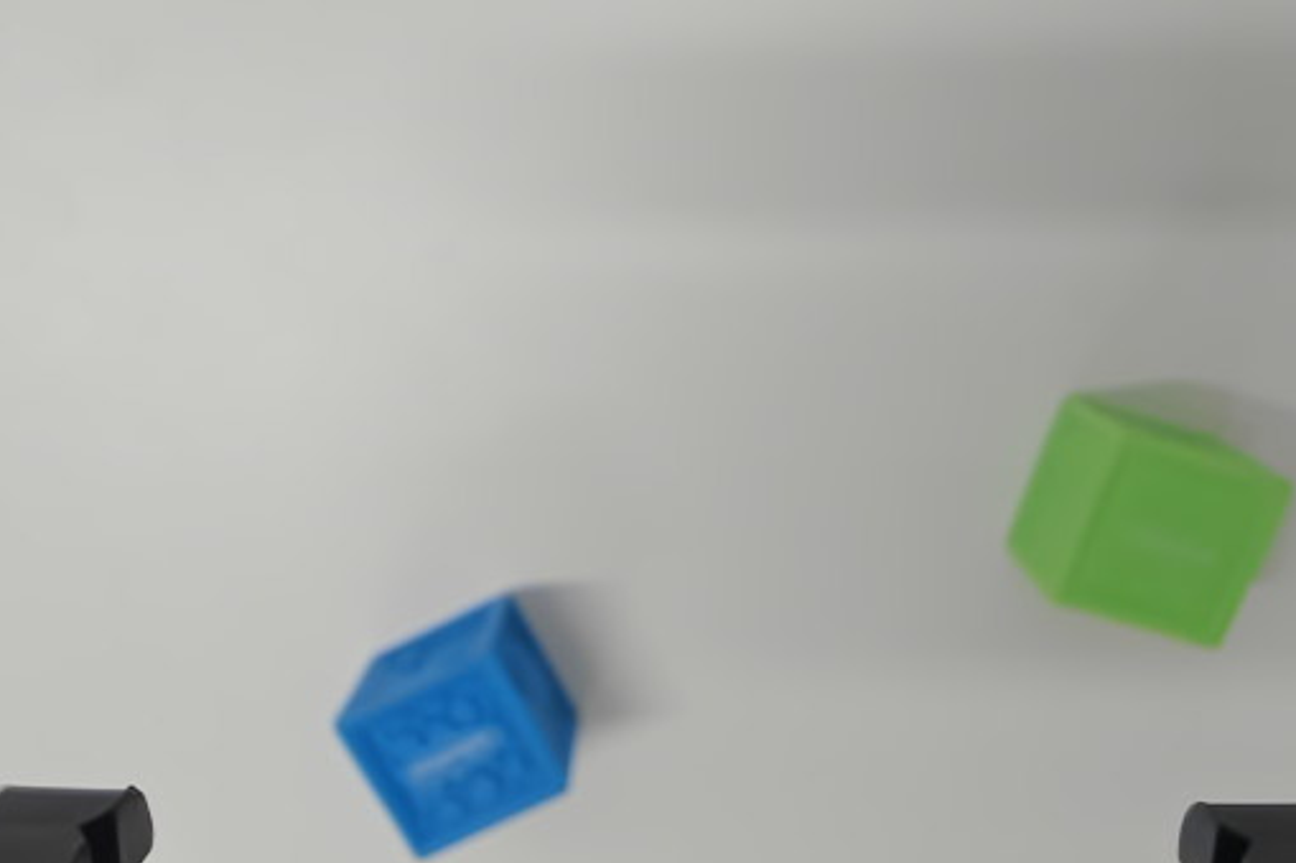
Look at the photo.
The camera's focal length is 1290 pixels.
If I push the green cube @ x=1147, y=518 from its right side, will it move away from the centre or toward the centre of the photo?
Toward the centre

If the arm must grab whichever item is horizontally nearer the right edge of the image, which does it take, the blue cube @ x=462, y=721 or the green cube @ x=1147, y=518?
The green cube

If detections are sorted by top-left-origin y in ascending order, which comes first, the green cube @ x=1147, y=518 or the blue cube @ x=462, y=721?
The green cube

In top-left-origin pixel coordinates, would checking whether the y of the green cube @ x=1147, y=518 exceeds the y of the blue cube @ x=462, y=721 return true?
No

